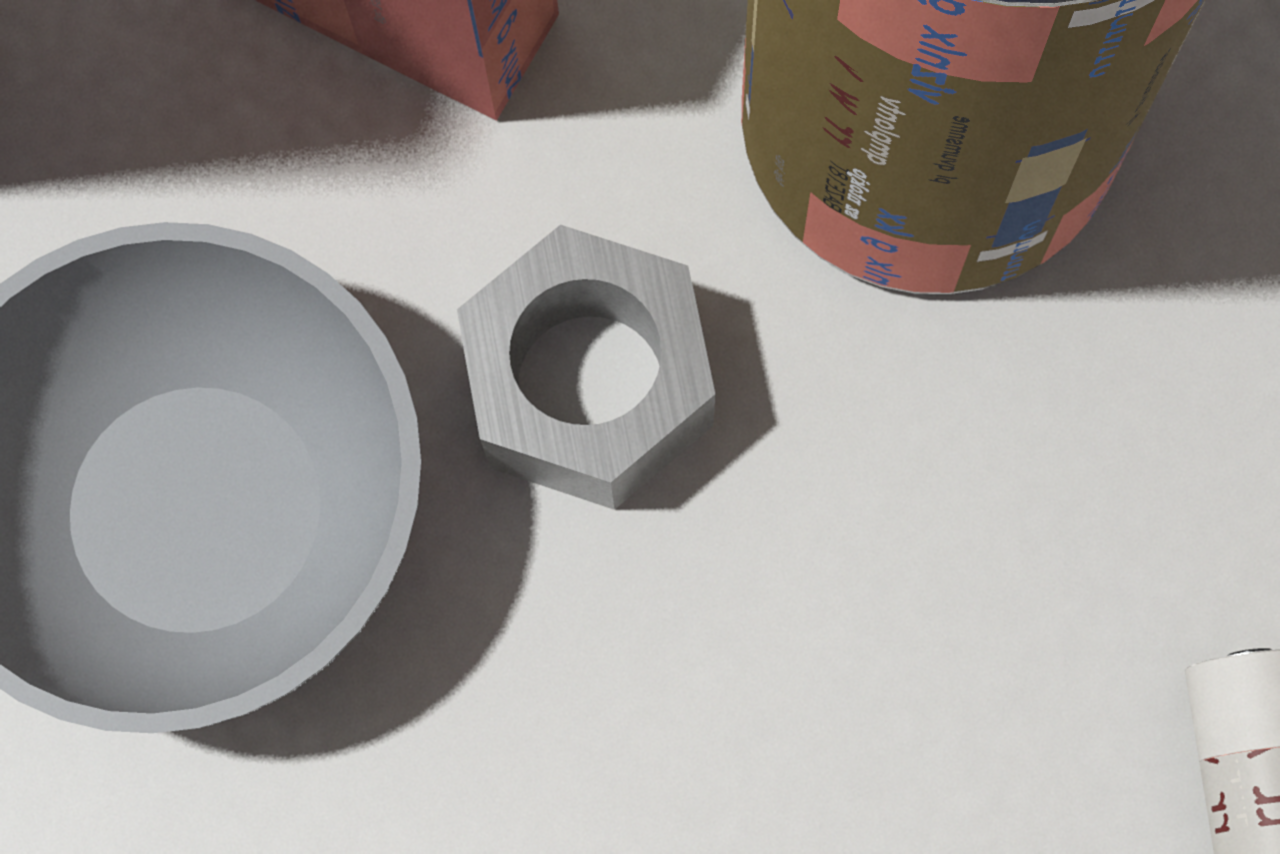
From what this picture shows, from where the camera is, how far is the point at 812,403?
385 millimetres

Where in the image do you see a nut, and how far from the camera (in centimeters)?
(557, 297), 37.6 centimeters

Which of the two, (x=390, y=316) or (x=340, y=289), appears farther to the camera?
(x=390, y=316)

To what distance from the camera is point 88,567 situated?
0.376 metres

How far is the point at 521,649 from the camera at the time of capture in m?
0.375

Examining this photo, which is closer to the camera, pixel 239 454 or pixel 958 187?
pixel 958 187

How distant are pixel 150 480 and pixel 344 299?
5.0 cm

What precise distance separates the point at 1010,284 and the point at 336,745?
0.453 ft

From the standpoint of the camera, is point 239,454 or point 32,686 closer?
point 32,686

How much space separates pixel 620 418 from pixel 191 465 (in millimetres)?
74

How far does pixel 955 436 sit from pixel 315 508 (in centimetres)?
10.8

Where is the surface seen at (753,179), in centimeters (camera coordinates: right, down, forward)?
(2.0, -4.3, 39.5)

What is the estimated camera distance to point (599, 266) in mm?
370

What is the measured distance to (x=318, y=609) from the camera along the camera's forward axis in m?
0.367

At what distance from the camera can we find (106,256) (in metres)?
0.363

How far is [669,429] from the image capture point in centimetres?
36.3

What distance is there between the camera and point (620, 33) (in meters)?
0.403

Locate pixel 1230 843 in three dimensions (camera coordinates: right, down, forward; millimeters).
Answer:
(91, 64, 350)
